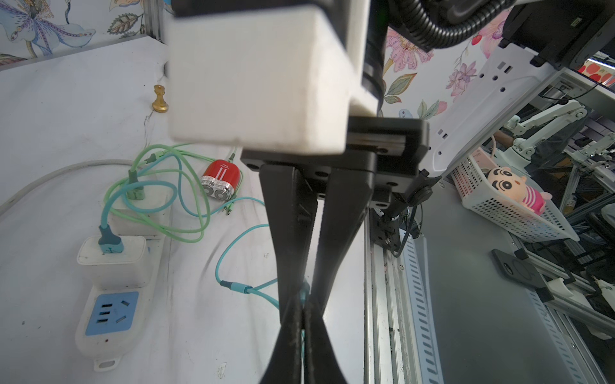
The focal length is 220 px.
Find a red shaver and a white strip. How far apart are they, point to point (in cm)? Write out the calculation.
Red shaver: pixel (219, 178), depth ≈ 35.4 cm
White strip: pixel (110, 345), depth ≈ 19.6 cm
Difference across the image ≈ 15.4 cm
Depth difference = 35.4 - 19.6 = 15.8 cm
Straight-line distance = √(difference across the image² + depth difference²) = √(15.4² + 15.8²) = 22.1 cm
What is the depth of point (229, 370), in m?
0.24
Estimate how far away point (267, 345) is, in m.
0.27
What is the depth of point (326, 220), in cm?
9.6
